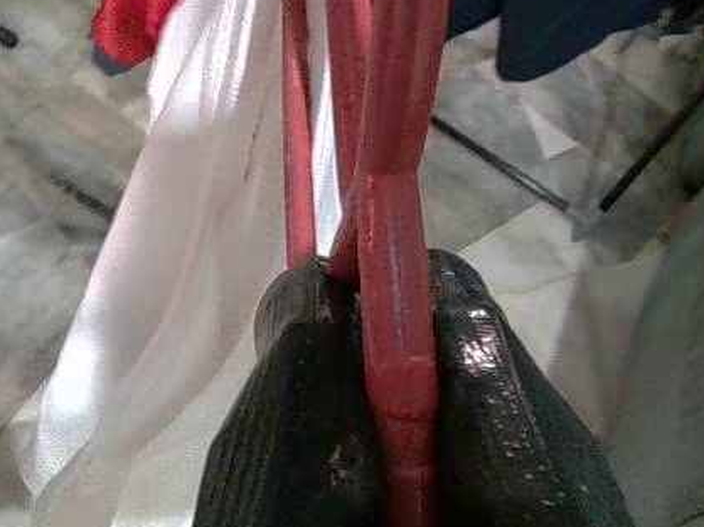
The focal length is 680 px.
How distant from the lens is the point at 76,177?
2.963 feet

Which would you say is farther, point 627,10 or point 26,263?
point 26,263

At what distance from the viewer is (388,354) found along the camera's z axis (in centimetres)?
6.3

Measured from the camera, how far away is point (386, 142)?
64 mm

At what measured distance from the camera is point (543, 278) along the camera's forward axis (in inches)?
42.62

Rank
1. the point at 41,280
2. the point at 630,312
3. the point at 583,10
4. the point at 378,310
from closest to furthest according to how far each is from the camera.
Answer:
the point at 378,310 → the point at 583,10 → the point at 41,280 → the point at 630,312

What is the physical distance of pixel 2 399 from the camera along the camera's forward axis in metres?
0.736

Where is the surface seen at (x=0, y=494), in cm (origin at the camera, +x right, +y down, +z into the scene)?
(-36.3, 23.9, 69.2)

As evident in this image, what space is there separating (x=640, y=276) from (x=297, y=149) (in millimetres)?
1136

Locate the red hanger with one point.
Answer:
(396, 175)

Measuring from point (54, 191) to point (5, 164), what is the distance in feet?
0.251

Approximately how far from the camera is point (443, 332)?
67 mm

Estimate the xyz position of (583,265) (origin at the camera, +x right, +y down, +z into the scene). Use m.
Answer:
(0.378, 0.004, 1.127)

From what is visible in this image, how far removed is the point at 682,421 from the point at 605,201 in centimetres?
48.6

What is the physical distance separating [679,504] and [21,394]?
2.223 feet

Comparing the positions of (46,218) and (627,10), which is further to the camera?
(46,218)

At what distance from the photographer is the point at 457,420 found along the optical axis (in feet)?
0.201

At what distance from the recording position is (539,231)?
3.721ft
